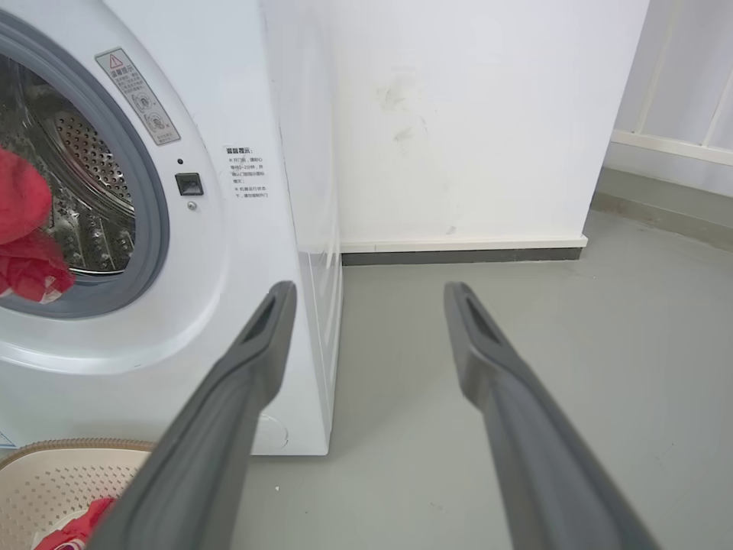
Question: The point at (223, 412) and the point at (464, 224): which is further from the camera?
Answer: The point at (464, 224)

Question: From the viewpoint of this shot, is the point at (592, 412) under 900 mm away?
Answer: Yes

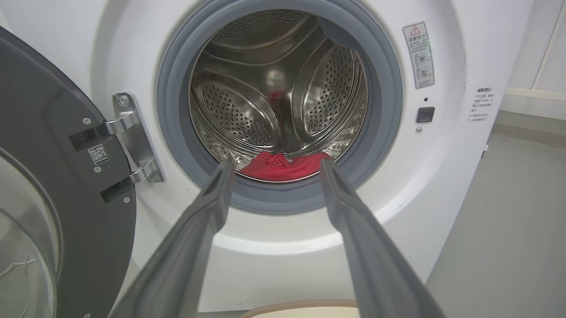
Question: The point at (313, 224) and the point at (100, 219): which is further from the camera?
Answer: The point at (313, 224)

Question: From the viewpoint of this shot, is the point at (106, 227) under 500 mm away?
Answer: Yes

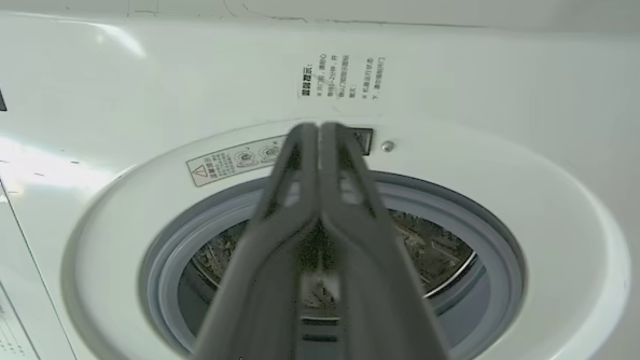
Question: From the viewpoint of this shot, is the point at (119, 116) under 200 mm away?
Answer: No

